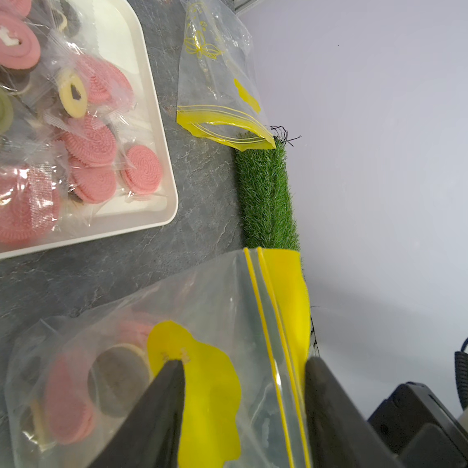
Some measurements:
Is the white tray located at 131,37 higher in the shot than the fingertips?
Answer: yes
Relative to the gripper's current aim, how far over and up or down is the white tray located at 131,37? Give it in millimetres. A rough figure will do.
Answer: 115 mm to the left, 115 mm up
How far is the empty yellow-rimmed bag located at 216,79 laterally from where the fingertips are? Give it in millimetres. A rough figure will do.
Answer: 29 mm to the left
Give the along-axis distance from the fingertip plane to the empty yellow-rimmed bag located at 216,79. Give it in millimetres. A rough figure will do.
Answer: around 354 mm
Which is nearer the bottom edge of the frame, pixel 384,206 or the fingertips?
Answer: the fingertips
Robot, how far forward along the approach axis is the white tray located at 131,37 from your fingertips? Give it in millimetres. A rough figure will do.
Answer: around 286 mm
